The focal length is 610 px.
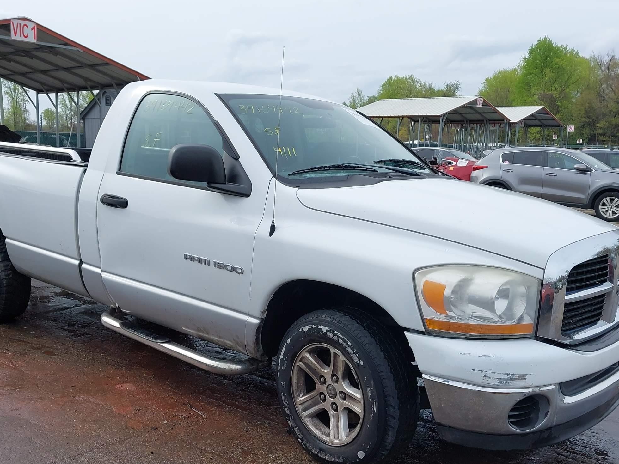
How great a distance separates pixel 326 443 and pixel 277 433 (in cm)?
53

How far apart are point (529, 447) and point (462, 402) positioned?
1.23 feet

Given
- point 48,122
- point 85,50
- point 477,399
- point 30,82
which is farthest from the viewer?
point 48,122

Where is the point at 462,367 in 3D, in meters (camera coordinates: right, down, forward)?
(0.63, 0.55, 2.51)

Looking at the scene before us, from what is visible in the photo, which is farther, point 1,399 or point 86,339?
point 86,339

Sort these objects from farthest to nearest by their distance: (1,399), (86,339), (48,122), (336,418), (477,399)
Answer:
(48,122), (86,339), (1,399), (336,418), (477,399)

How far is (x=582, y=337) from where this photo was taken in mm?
2745

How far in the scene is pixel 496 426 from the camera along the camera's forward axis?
8.38 feet

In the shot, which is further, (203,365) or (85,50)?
(85,50)

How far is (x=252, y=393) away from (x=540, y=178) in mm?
12473

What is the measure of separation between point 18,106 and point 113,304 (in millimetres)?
36255

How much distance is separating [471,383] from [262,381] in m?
2.08

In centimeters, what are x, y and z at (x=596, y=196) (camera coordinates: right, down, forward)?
(667, -83, 1440)

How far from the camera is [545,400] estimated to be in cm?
257

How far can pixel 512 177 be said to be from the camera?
15.1 meters

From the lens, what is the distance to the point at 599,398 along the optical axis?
2.76m

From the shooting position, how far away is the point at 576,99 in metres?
60.4

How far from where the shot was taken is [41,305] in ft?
19.4

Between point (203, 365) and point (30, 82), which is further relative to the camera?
point (30, 82)

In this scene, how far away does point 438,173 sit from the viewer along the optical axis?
4102 millimetres

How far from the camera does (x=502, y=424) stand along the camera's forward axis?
100 inches

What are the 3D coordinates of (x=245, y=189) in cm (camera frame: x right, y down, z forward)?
(-34, -23, 325)

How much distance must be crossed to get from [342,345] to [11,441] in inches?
74.6
